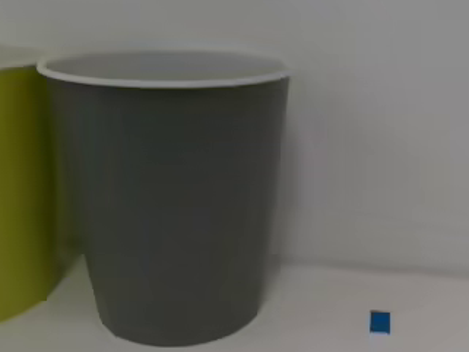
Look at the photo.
Can the hand, opened 0.12 m, get around the gray bin? No
How long is the gray bin please? Roughly is fine. Approximately 0.28 m
How far does the camera sit from the gray bin? Roughly is fine. Approximately 0.43 m
